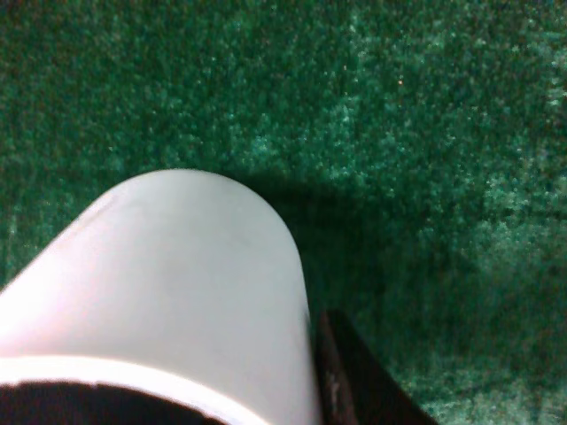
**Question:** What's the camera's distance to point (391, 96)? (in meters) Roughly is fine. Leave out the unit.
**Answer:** 0.18

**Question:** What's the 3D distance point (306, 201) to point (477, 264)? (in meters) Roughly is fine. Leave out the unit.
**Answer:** 0.07

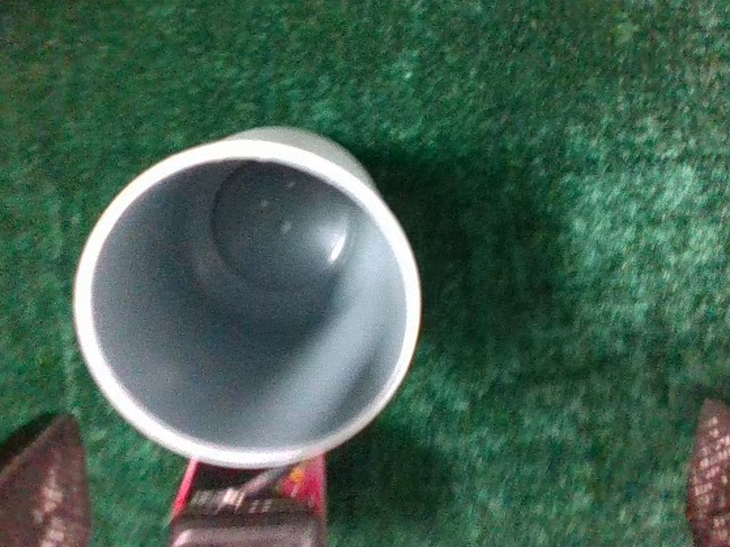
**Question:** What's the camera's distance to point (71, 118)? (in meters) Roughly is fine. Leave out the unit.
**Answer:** 0.26

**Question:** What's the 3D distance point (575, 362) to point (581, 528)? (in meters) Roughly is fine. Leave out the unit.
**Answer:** 0.07

